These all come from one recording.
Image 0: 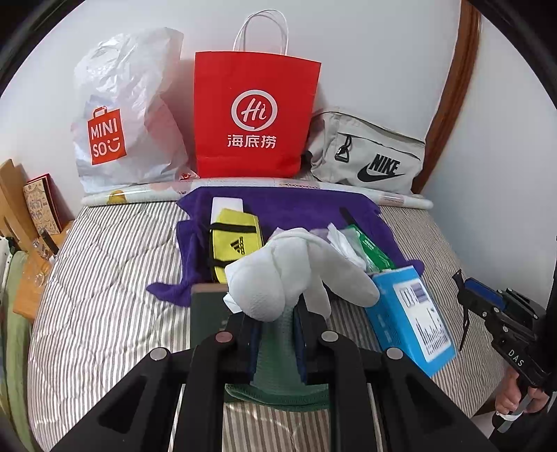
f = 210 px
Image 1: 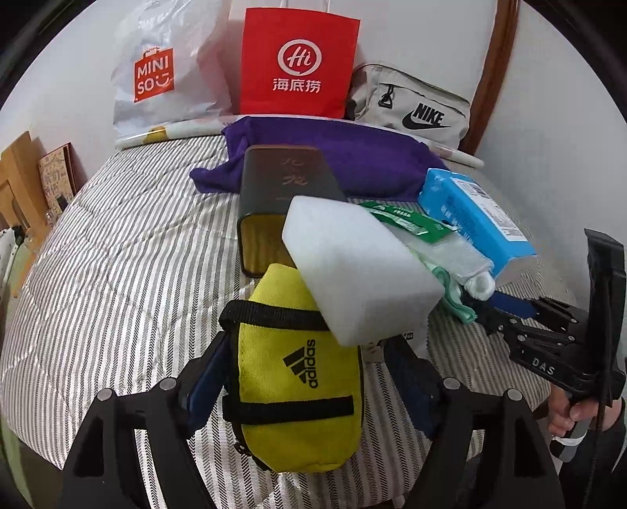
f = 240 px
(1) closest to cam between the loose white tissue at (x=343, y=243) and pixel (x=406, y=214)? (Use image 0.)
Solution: loose white tissue at (x=343, y=243)
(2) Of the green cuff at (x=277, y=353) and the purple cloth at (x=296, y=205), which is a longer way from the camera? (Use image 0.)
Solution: purple cloth
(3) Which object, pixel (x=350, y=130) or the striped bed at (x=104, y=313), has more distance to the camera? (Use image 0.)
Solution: pixel (x=350, y=130)
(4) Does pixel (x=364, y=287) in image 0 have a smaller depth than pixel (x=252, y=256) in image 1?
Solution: yes
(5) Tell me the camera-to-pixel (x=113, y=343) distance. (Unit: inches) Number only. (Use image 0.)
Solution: 7.4
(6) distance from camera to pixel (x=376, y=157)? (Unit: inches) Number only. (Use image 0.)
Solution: 16.7
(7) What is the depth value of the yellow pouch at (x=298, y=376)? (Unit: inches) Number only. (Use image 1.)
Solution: 3.8
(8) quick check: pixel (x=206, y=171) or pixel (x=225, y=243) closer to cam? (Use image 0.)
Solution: pixel (x=225, y=243)
